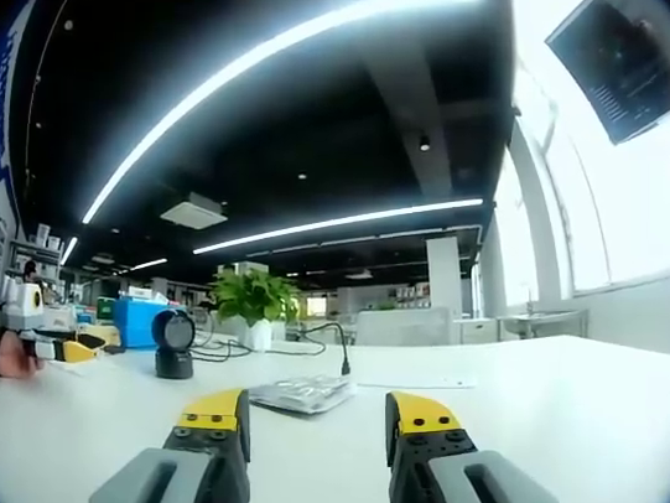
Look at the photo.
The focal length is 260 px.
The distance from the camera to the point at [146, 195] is 11.0 feet.
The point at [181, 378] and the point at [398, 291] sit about 16.5 feet from each other.
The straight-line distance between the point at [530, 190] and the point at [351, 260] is 12.7 feet.
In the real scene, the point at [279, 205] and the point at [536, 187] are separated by 11.5 feet, point to point.
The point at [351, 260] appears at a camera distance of 17.7 feet.
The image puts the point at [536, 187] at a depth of 5.9 feet.
